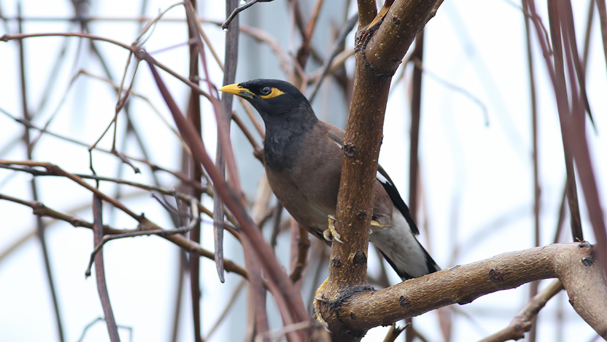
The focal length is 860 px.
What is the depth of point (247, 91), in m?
0.710
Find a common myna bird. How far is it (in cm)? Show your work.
Position in the image: (321, 173)
Endpoints: (237, 84), (421, 274)
Span in pixels = sqrt((421 - 237)**2 + (274 - 84)**2) = 264 px
Actual span ~ 21.5 cm
Depth = focal length * actual span / span in pixels = 860 * 21.5 / 264 = 70.0 cm
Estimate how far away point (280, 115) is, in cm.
70.9
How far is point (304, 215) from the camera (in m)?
0.668
